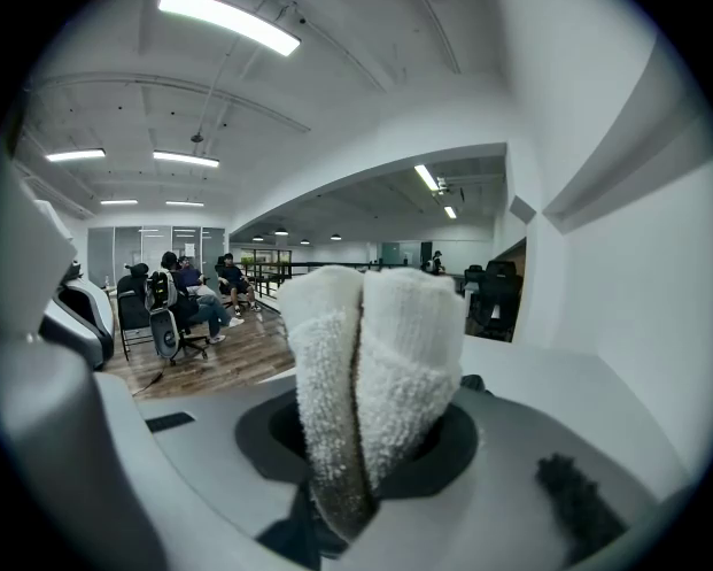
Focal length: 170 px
Please determine whether the spot at pixel (452, 260) is closer to the camera than the spot at pixel (224, 380).
Answer:
no
The spot at pixel (258, 140) — depth in m? Roughly is fine.
Answer:
2.8
How much distance separates the camera from the spot at pixel (246, 225) in m? Roughly is fine.
Answer:
4.6
